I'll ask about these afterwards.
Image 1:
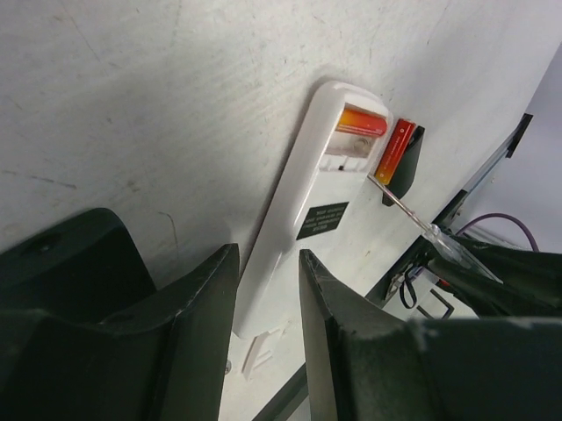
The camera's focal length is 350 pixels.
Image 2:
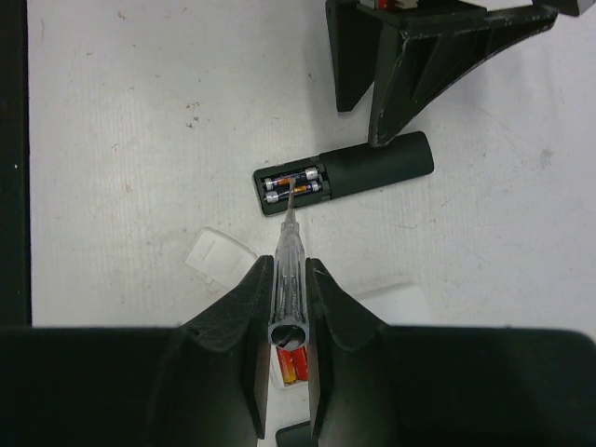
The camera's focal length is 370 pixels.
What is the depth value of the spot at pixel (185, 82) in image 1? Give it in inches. ~3.8 inches
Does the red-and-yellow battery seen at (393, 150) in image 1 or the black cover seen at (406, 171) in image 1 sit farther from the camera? the black cover
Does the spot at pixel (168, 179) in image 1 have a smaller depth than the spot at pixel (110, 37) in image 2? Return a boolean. true
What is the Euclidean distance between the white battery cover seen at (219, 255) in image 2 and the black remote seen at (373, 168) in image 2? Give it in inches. ~5.5 inches
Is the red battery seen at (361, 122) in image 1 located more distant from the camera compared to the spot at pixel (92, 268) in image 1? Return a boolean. true
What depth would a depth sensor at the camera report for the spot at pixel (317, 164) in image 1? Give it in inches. ~5.4 inches
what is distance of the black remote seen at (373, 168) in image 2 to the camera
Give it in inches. ~11.7 inches
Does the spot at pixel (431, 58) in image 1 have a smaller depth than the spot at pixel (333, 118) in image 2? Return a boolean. true
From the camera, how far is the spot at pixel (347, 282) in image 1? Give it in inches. ~12.6 inches
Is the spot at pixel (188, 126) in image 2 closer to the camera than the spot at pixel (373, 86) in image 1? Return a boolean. false
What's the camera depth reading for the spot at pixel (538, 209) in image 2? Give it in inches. ~13.3 inches
